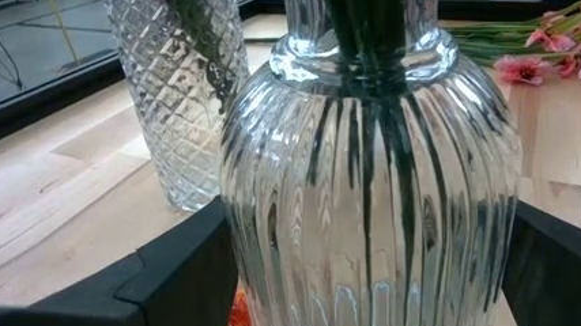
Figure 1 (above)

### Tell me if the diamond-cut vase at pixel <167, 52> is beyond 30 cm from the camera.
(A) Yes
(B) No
(B)

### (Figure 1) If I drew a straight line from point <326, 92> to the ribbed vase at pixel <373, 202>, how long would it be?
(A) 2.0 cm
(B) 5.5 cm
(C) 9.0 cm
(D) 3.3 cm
(A)

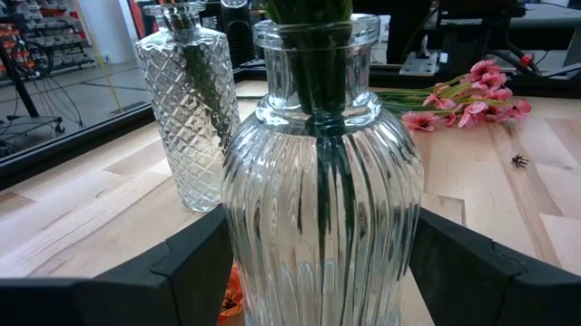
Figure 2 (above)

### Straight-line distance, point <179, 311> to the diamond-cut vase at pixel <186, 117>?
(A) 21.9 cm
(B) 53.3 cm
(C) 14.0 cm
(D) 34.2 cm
(C)

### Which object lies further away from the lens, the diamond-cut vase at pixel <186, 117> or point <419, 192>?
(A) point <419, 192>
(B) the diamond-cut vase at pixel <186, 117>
(B)

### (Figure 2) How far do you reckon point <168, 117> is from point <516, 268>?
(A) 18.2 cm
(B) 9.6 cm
(A)

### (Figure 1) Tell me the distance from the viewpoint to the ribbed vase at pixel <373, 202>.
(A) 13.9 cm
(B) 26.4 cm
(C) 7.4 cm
(C)

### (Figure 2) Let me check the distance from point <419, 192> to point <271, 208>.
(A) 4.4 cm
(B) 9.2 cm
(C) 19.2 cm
(A)

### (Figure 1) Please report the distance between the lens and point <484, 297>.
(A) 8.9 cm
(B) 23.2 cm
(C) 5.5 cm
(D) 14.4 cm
(A)

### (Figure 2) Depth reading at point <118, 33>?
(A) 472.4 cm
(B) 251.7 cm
(A)

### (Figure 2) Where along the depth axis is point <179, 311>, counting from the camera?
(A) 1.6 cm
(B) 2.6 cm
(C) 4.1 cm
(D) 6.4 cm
(D)

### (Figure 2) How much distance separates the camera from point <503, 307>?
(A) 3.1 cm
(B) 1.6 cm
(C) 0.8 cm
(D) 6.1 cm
(D)

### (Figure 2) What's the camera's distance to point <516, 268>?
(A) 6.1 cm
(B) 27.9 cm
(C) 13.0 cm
(A)

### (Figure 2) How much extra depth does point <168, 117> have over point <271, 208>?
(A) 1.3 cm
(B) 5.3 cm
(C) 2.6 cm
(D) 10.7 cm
(D)

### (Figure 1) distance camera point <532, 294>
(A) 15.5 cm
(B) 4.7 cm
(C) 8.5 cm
(C)

